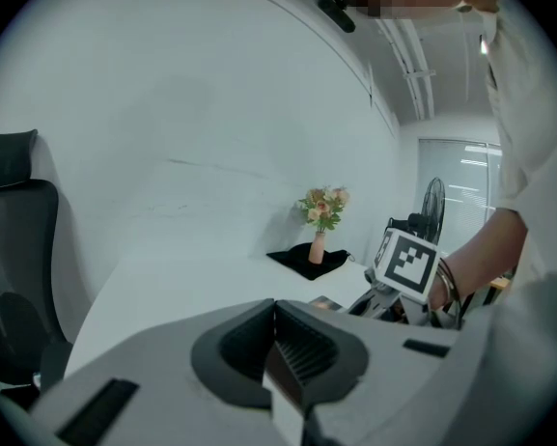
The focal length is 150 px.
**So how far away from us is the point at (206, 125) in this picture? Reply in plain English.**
Estimated at 14.9in.

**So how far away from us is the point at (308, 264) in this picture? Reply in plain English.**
Estimated at 21.5in.

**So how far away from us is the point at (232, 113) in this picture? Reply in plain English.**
Estimated at 16.3in.

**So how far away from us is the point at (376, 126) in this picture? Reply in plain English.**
Estimated at 44.6in.

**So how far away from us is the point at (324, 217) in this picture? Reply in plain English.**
Estimated at 19.2in.

